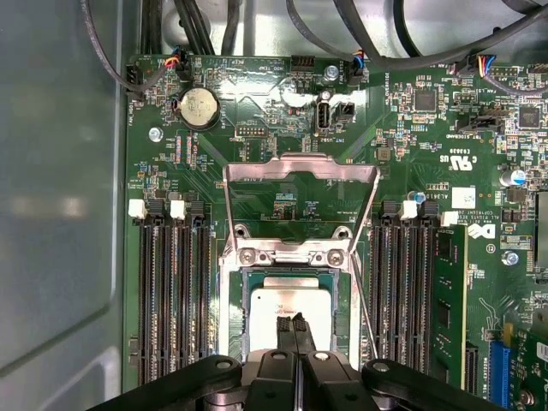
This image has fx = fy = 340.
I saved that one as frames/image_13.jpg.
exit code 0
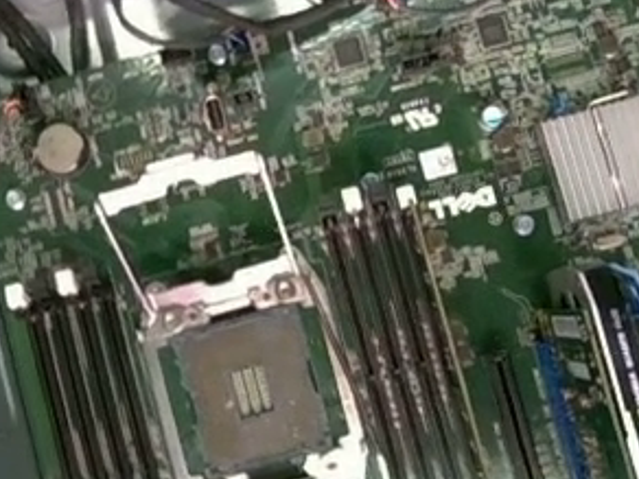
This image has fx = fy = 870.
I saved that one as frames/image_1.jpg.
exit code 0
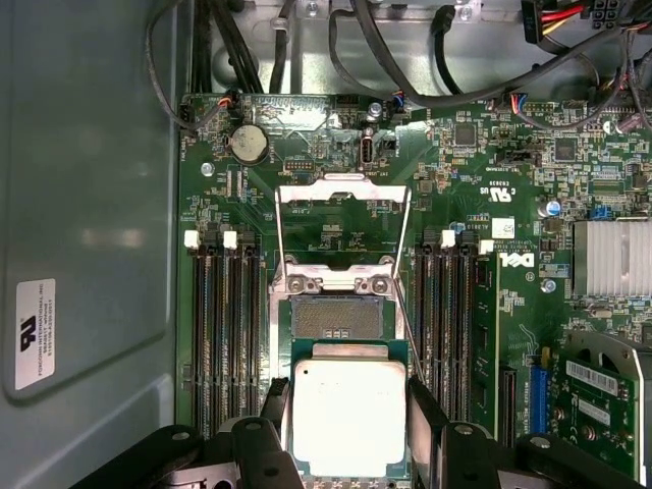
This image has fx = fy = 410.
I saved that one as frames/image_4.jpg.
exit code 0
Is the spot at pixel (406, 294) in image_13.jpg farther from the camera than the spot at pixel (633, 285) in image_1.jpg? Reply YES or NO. NO
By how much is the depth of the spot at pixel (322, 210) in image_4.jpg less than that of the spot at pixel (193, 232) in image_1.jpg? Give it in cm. 12.0 cm
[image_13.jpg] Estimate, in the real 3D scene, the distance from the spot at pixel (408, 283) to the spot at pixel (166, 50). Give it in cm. 19.2 cm
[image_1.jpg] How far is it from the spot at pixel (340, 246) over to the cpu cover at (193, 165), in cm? 7.2 cm
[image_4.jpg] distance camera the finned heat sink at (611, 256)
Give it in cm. 22.0 cm
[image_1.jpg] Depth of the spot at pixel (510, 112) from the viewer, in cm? 34.8 cm
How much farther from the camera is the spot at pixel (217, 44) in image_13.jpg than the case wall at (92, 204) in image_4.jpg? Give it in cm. 5.5 cm
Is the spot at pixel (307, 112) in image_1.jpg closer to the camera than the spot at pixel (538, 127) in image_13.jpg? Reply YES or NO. NO
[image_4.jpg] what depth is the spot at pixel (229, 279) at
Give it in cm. 22.4 cm
